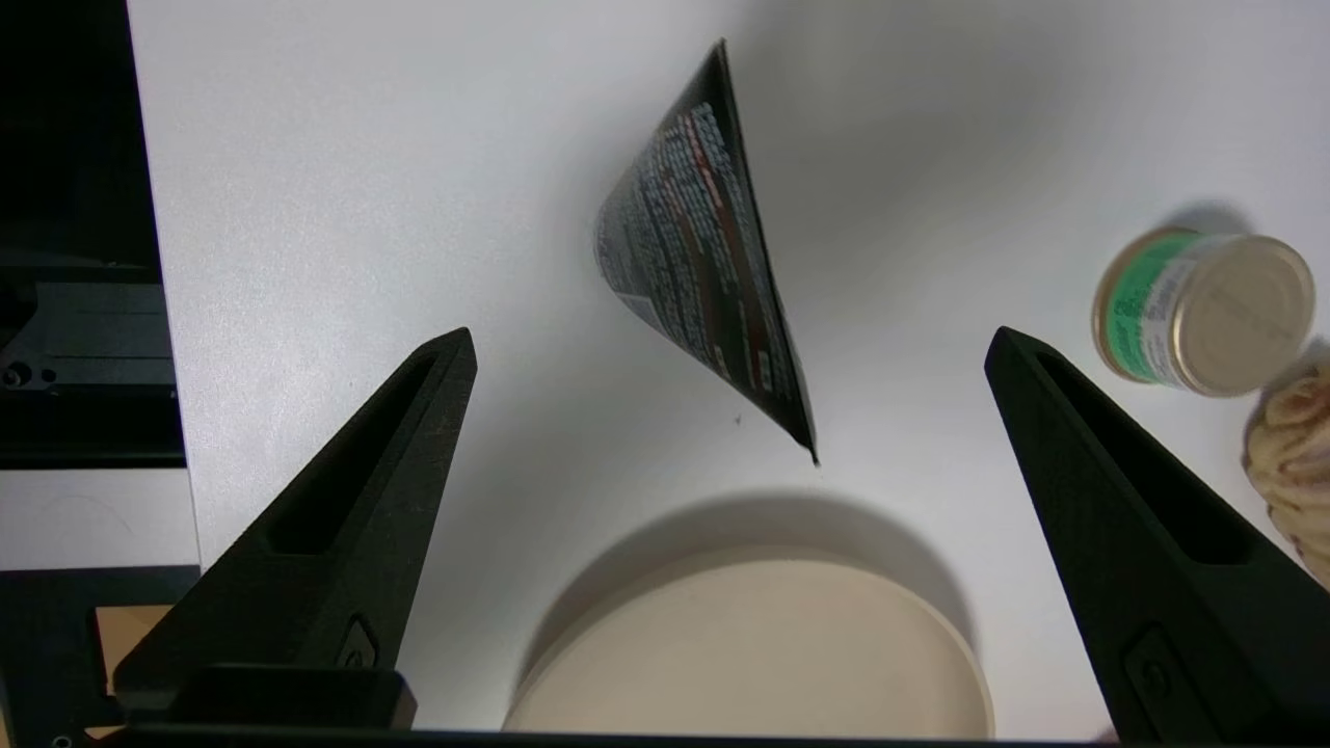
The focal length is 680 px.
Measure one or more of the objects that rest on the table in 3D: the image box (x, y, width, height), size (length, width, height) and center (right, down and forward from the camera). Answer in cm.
- black snack pouch: [596, 41, 221, 421], [7.4, 2.4, 12.9], [-0.3, -3.1, 18.7] cm

